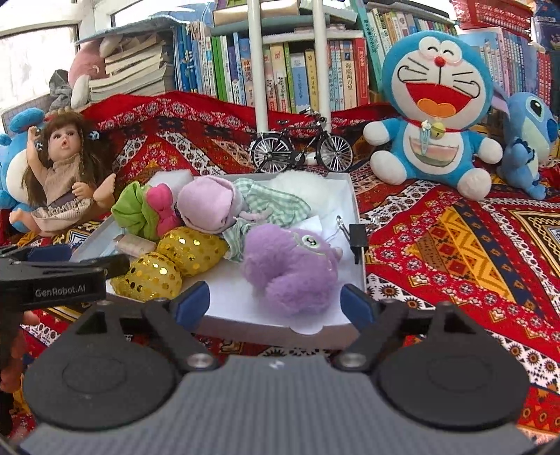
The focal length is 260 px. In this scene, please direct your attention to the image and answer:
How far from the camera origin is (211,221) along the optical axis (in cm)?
22.7

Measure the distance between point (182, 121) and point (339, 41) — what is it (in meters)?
0.32

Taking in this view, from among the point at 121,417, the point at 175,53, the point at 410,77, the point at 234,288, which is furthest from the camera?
the point at 175,53

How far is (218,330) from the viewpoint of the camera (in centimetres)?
17.1

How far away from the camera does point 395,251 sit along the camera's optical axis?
0.24m

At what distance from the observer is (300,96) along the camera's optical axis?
449 mm

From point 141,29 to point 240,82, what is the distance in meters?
0.23

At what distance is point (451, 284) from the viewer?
0.20m

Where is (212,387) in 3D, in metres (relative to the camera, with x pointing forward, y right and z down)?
(0.046, -0.014, 0.035)

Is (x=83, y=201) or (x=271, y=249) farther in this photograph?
(x=83, y=201)

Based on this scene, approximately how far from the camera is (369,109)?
40.3 cm

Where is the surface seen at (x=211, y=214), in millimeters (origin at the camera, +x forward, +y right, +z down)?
(225, -57, -8)

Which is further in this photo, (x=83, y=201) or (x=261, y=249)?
(x=83, y=201)

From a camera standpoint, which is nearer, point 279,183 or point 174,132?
point 279,183

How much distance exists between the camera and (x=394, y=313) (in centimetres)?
8.1

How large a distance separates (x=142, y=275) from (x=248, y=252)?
0.308 feet

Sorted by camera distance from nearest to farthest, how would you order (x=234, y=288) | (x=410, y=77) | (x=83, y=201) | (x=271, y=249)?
1. (x=271, y=249)
2. (x=234, y=288)
3. (x=410, y=77)
4. (x=83, y=201)

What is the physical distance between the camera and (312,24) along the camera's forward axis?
35.7 centimetres

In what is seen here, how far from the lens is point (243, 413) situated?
39mm

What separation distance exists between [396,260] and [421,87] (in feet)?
0.76

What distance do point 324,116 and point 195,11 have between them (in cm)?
45.2

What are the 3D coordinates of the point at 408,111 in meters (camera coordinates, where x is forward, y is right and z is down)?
(0.314, 0.187, -0.160)

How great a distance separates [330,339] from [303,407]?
0.400ft
